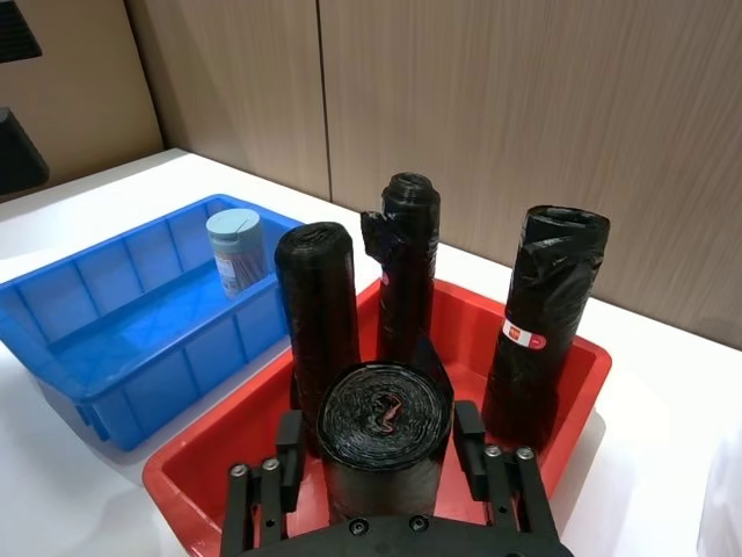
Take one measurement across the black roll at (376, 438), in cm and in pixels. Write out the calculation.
Actual span ≈ 4.4 cm
Endpoints: (320, 444), (448, 431)
Span in the image = √((448 − 320)² + (444 − 431)²) = 129 px
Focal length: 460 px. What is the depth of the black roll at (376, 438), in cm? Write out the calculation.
Distance from the camera = focal length × actual span / span in the image = 460 × 4.4 / 129 = 15.7 cm
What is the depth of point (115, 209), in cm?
62.2
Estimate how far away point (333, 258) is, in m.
0.23
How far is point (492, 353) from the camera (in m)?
0.35
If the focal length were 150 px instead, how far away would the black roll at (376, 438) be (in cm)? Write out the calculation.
Distance from the camera = focal length × actual span / span in the image = 150 × 4.4 / 129 = 5.1 cm
